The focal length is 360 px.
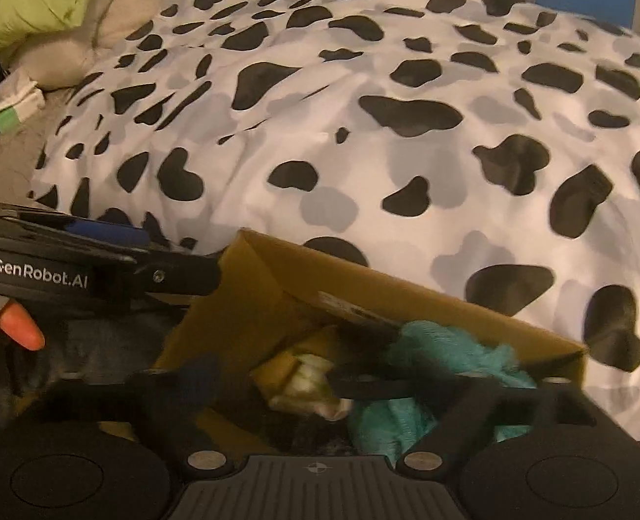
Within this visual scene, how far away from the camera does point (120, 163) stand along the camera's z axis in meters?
0.42

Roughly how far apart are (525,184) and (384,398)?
201 mm

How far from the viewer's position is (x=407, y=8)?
46.0cm

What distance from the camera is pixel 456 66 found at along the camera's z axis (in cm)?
36.6

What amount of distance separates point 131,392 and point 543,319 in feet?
0.83

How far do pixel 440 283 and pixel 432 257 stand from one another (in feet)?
0.07

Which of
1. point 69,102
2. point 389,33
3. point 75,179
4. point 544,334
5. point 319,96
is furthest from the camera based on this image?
point 69,102

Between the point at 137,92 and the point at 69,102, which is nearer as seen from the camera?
the point at 137,92

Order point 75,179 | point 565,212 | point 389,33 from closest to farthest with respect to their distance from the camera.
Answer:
point 565,212 → point 389,33 → point 75,179

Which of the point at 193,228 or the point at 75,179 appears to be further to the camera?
the point at 75,179

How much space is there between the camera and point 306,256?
0.838ft

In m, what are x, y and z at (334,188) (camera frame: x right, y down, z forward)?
(0.012, -0.059, 0.304)

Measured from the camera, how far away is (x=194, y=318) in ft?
0.83

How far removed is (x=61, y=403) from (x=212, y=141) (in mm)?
339

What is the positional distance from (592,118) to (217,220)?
400 millimetres

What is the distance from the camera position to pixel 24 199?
520 mm

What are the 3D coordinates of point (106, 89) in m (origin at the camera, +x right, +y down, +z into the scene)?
(-0.373, -0.301, 0.518)

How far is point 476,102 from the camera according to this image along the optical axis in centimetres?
32.4

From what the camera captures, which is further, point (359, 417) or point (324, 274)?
point (324, 274)

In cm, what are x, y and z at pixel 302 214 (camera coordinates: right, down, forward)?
(-1.5, -3.9, 30.9)

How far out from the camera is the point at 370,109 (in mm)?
344

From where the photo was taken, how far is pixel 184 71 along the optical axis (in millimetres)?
491

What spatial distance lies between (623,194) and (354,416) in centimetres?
27.8
